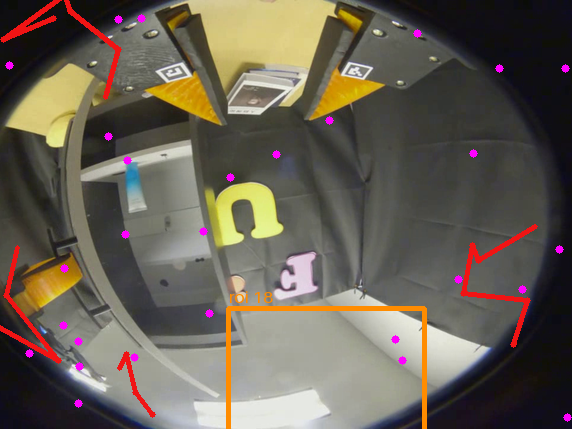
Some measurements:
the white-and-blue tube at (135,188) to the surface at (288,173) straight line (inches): 28.9
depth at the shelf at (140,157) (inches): 12.9
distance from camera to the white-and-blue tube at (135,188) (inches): 14.1
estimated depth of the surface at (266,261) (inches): 40.5
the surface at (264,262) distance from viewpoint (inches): 40.5
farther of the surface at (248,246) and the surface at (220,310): surface at (248,246)
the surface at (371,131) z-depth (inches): 33.6
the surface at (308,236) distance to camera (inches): 42.1
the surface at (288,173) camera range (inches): 37.9
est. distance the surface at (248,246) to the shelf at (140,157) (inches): 29.5
